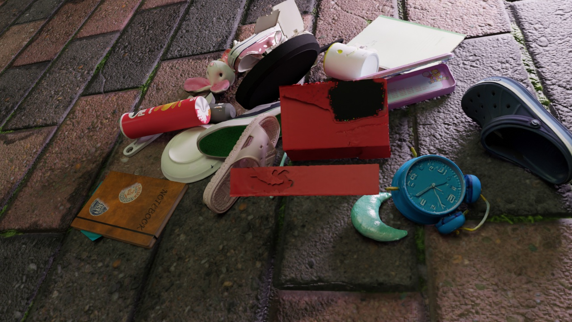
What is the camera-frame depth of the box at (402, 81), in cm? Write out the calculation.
Edges: (357, 79), (453, 54)
Real size across the view ≈ 21.4 cm
Apparent size = √((453 − 357)² + (79 − 54)²) = 99 px
Focal length ≈ 410 px
Distance = focal length × real size ÷ apparent size = 410 × 21.4 ÷ 99 = 88.6 cm
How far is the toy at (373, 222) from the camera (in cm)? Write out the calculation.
Edges: (357, 230), (406, 230)
Real size across the view ≈ 8.6 cm
Apparent size = 406 − 357 = 49 px
Distance = focal length × real size ÷ apparent size = 410 × 8.6 ÷ 49 = 72.0 cm
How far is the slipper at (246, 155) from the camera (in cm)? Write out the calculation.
Edges: (275, 116), (211, 211)
Real size across the view ≈ 23.4 cm
Apparent size = √((275 − 211)² + (211 − 116)²) = 115 px
Distance = focal length × real size ÷ apparent size = 410 × 23.4 ÷ 115 = 83.4 cm
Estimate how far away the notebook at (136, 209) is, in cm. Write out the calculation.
Edges: (71, 225), (187, 186)
Real size across the view ≈ 27.4 cm
Apparent size = √((187 − 71)² + (225 − 186)²) = 122 px
Distance = focal length × real size ÷ apparent size = 410 × 27.4 ÷ 122 = 92.1 cm
